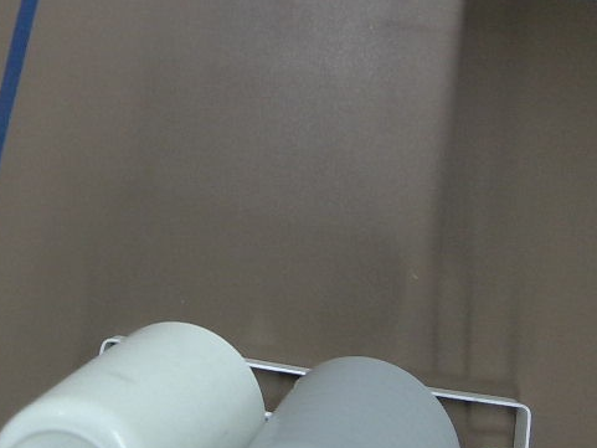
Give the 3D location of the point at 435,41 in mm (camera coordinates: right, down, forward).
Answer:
(80, -107, 339)

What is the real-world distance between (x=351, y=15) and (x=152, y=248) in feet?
0.588

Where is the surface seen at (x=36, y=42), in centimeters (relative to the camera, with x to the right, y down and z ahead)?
(-15.5, -10.7, 32.7)

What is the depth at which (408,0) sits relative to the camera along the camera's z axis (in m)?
0.340

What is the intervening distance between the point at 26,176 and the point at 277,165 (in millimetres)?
145

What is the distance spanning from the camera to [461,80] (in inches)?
13.30

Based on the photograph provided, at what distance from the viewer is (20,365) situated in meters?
0.312

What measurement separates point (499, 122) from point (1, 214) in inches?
11.44

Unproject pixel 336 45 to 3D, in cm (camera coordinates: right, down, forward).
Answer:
(2.2, -10.5, 33.6)

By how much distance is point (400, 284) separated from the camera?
32.7 cm

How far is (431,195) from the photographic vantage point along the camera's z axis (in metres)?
0.332

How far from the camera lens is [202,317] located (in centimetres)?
32.0

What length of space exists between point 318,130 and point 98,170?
0.422ft

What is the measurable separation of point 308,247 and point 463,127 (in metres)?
0.113

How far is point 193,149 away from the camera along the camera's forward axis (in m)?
0.327

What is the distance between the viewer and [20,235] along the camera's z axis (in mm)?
318

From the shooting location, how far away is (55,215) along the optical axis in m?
0.320

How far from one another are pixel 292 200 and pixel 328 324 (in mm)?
72
